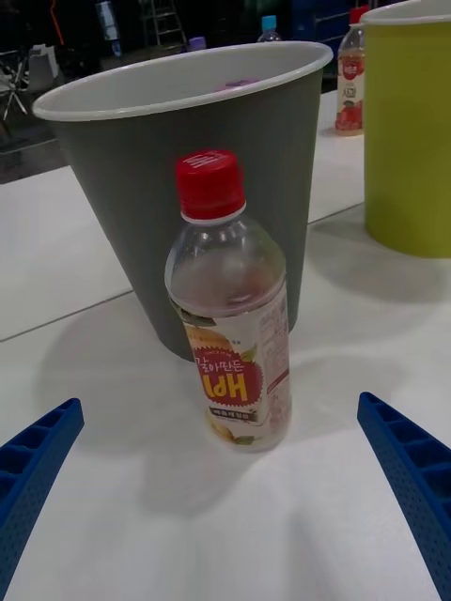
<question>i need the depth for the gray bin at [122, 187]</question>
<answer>9.0 inches</answer>
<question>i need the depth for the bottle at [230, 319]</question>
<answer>7.4 inches</answer>
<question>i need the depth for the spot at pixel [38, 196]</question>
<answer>29.0 inches</answer>
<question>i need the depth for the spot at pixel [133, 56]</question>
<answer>154.7 inches</answer>
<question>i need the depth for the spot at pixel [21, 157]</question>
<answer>126.3 inches</answer>
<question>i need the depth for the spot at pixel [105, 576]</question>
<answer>9.1 inches</answer>
